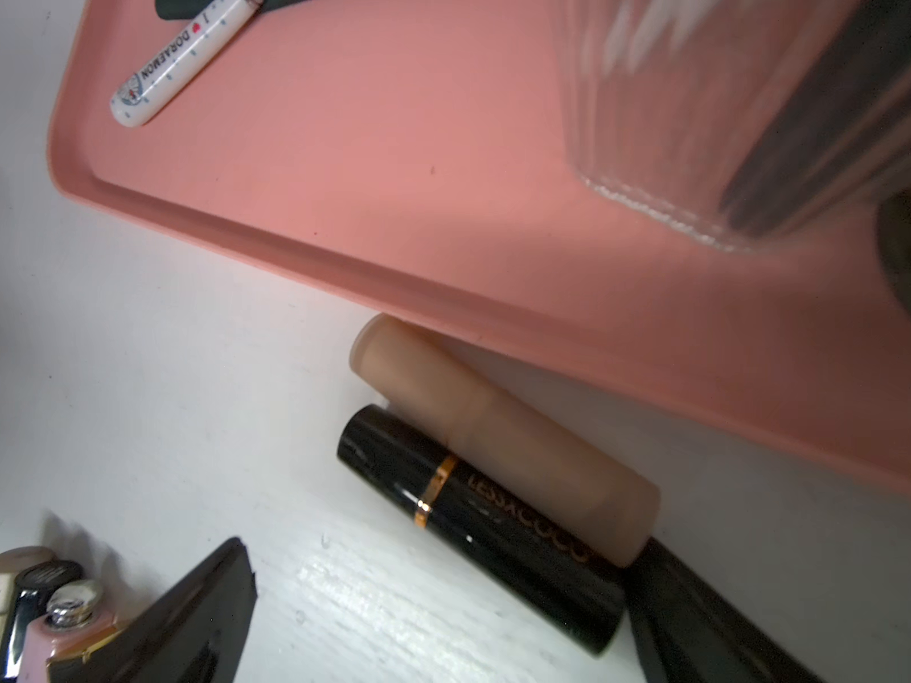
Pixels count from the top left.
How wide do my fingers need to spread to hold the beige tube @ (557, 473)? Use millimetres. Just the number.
19
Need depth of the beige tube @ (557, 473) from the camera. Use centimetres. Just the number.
9.3
